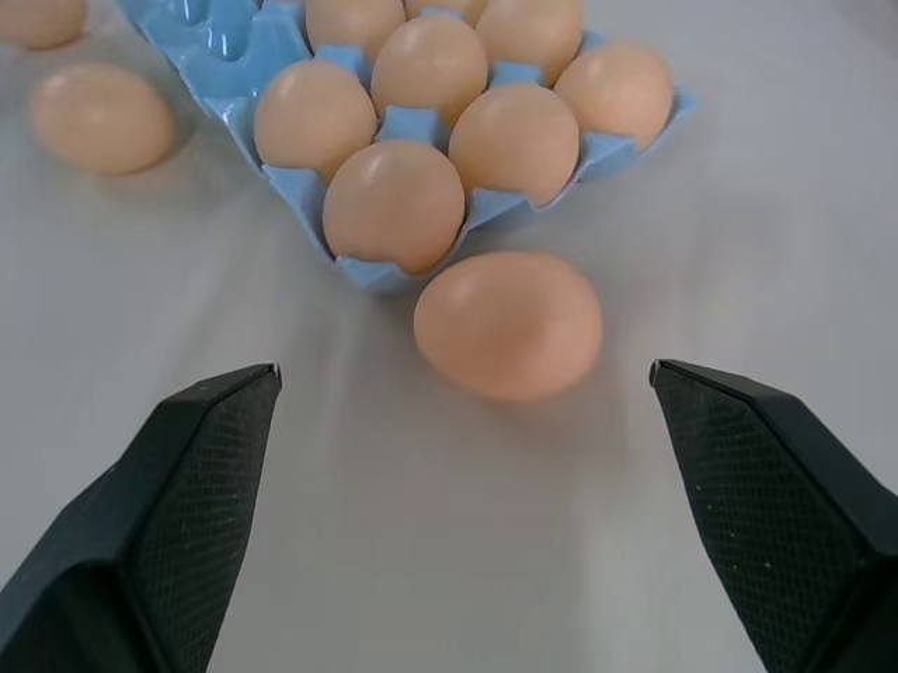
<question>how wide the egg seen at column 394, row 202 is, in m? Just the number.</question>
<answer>0.041</answer>
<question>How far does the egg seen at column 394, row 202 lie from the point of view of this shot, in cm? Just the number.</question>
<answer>16.1</answer>
